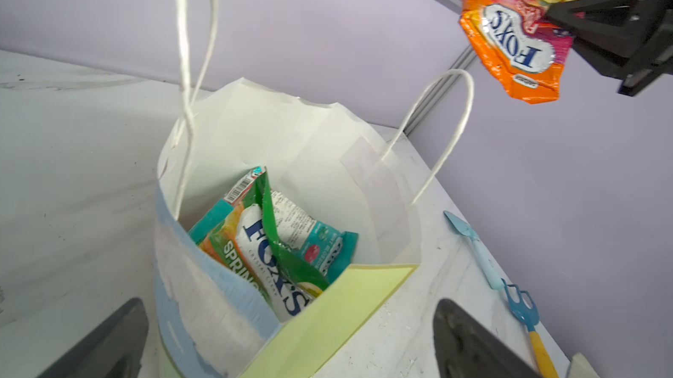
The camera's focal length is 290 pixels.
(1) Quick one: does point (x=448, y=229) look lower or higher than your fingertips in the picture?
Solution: Higher
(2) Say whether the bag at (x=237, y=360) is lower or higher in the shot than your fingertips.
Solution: Lower
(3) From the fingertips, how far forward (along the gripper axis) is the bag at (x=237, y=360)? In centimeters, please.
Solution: 2.0 centimeters
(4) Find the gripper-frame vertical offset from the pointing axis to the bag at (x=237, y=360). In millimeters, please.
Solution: Down 61 millimeters
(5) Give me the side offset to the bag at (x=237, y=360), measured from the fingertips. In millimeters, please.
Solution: Left 28 millimeters
